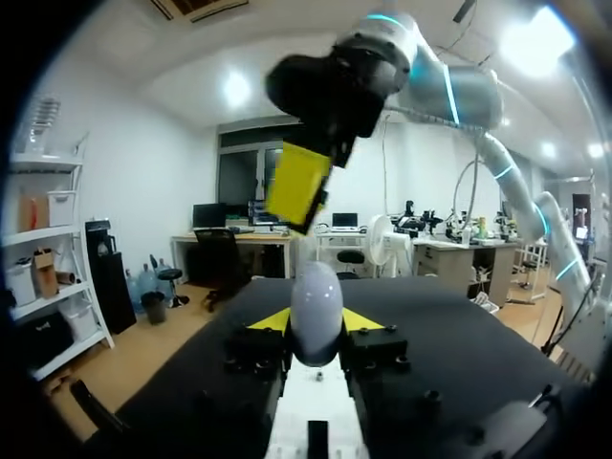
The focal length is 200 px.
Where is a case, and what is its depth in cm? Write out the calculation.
Position in the image: (316, 314)
Endpoints: (290, 311), (342, 316)
Apparent span = sqrt((342 - 290)^2 + (316 - 311)^2) = 52 px
True span ≈ 2.4 cm
Depth = focal length * true span / apparent span = 200 * 2.4 / 52 = 9.2 cm
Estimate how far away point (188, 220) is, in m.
2.602
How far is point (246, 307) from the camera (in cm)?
47.3
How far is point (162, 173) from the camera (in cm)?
197.6
